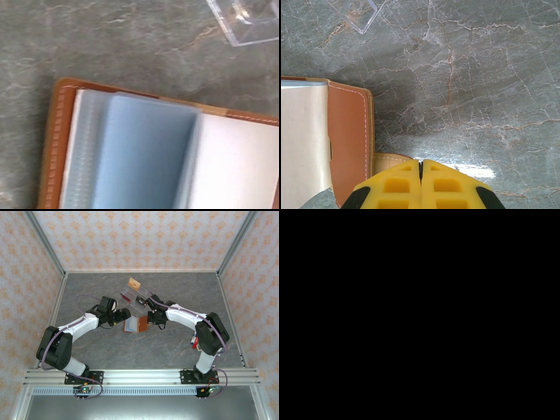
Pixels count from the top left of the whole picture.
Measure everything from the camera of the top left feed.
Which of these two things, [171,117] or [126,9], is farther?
[126,9]

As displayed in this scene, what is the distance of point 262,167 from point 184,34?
0.082 metres

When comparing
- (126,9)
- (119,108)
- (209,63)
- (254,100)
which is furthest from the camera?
(254,100)

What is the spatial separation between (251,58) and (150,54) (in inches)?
3.00

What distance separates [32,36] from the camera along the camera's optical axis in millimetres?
144

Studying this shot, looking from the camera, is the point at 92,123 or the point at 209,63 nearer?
the point at 92,123

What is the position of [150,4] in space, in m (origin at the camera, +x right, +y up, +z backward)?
(0.006, 0.048, -0.174)

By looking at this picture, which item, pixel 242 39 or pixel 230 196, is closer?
pixel 230 196

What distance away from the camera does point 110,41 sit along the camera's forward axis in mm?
164

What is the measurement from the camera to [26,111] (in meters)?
0.145

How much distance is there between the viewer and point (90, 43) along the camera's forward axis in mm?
158

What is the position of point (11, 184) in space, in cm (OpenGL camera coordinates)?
(-5.3, -3.3, -14.4)

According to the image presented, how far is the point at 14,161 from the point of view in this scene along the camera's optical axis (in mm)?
144

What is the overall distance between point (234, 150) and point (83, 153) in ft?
0.195

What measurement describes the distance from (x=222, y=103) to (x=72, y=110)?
102 mm

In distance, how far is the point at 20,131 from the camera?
0.144 m

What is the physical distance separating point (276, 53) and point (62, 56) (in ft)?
0.487

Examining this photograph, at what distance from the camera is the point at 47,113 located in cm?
15.0

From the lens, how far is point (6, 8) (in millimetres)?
137

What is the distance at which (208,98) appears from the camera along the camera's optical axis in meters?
0.203

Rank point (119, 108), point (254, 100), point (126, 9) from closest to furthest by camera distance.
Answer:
1. point (119, 108)
2. point (126, 9)
3. point (254, 100)

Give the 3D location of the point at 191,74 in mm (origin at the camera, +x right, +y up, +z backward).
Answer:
(28, 16, -194)
